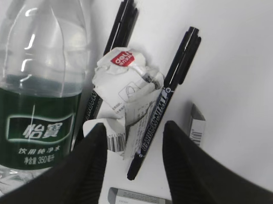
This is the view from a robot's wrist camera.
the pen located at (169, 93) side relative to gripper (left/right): Right.
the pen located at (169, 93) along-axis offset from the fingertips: 4.7 centimetres.
